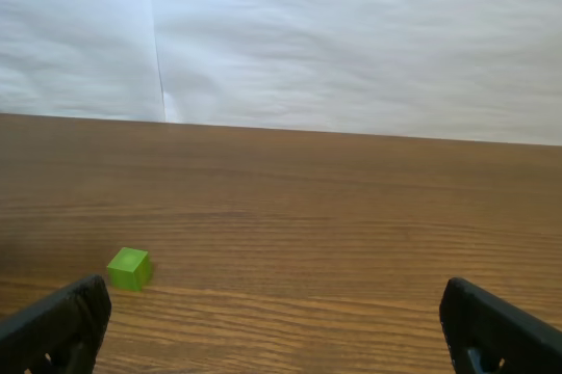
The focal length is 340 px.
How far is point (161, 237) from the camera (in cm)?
37.1
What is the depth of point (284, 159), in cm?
53.4
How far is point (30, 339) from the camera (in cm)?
6.8
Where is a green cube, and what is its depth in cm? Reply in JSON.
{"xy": [130, 267], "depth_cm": 29.8}
